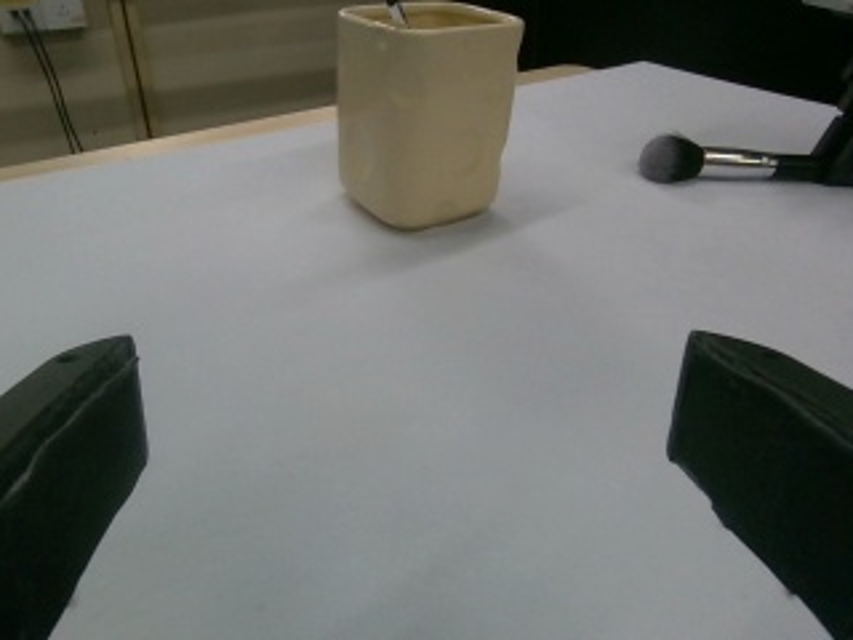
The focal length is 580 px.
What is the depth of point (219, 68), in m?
1.49
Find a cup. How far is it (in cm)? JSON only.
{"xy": [425, 73], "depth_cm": 28.0}
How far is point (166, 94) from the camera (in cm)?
145.1
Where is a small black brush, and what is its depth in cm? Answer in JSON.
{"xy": [675, 161], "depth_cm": 38.5}
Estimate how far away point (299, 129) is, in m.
0.48
